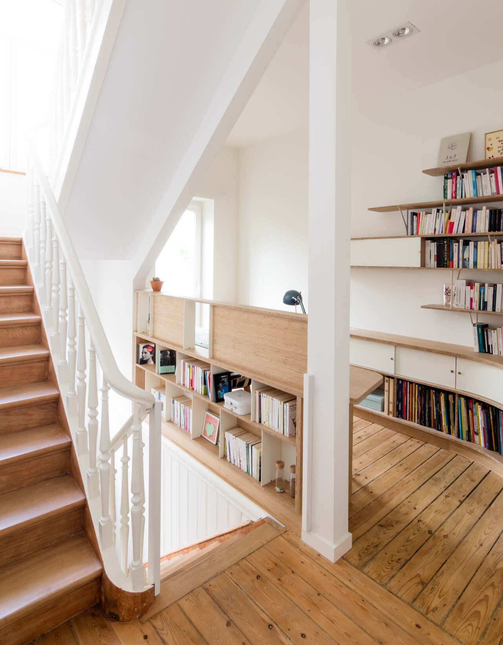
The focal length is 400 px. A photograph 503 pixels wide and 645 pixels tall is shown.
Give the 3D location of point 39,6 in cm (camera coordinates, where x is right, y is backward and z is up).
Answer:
(-198, -370, 295)

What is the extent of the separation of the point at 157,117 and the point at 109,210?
0.84 meters

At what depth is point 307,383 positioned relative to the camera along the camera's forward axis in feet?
6.24

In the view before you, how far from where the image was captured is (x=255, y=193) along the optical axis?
199 inches

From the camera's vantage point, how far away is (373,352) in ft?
11.5

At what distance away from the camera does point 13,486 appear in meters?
1.83

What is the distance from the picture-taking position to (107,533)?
158 centimetres

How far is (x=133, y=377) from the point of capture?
391 centimetres

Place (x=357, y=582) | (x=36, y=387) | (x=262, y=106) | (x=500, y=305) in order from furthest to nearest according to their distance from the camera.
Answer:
(x=262, y=106) > (x=500, y=305) > (x=36, y=387) > (x=357, y=582)

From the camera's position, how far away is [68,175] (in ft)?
8.73

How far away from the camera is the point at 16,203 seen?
13.6ft

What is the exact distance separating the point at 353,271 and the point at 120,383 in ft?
10.0

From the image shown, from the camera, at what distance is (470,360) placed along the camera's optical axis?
290 centimetres

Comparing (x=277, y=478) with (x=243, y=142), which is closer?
(x=277, y=478)

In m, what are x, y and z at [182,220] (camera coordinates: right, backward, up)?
(-0.89, -5.11, 1.32)

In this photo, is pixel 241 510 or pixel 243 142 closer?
pixel 241 510

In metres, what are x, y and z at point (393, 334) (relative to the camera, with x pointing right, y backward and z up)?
(1.35, -3.77, -0.11)

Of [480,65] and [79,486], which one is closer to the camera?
[79,486]

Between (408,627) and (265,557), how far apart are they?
66 centimetres

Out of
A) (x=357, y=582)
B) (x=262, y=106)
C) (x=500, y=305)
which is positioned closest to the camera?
(x=357, y=582)

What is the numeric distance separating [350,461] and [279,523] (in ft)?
1.71

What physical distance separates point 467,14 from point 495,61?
744mm

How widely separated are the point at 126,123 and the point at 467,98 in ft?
8.71
